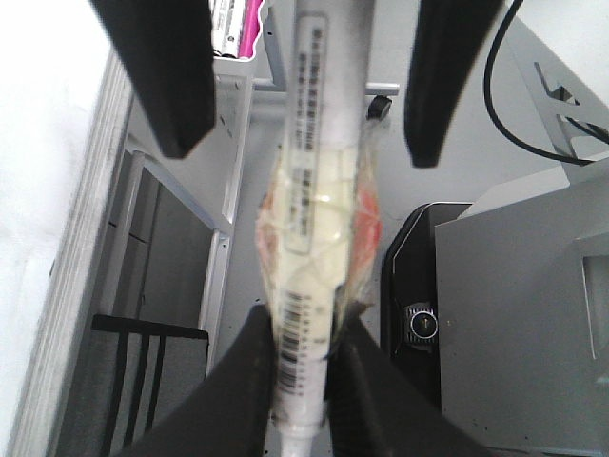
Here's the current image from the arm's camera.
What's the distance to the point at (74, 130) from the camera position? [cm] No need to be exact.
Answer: Around 27 cm
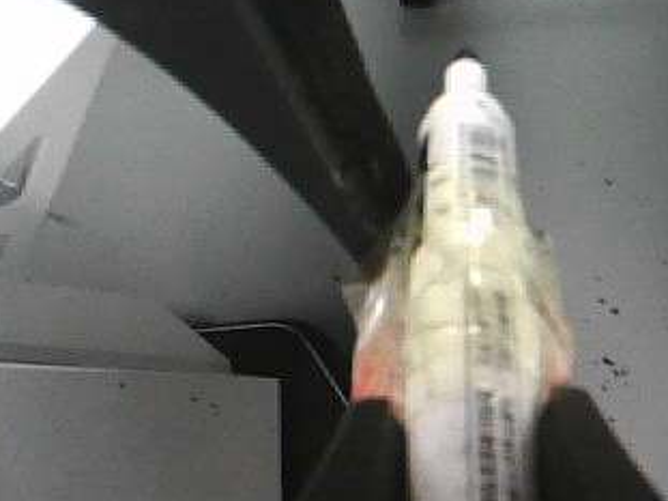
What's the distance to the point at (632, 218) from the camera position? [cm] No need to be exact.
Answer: Around 111 cm
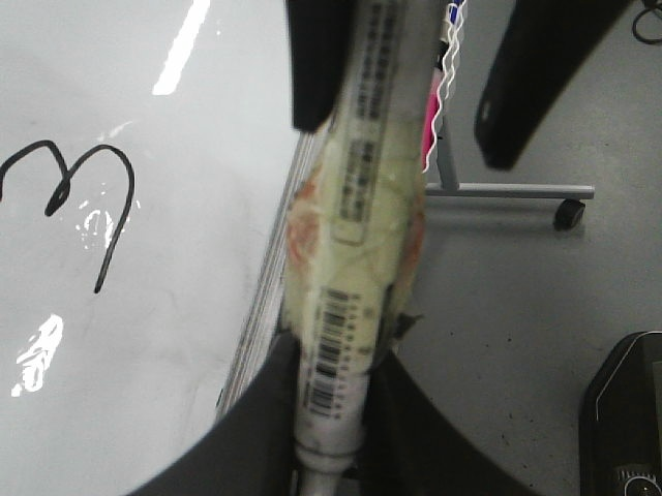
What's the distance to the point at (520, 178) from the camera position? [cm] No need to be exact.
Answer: Around 122 cm
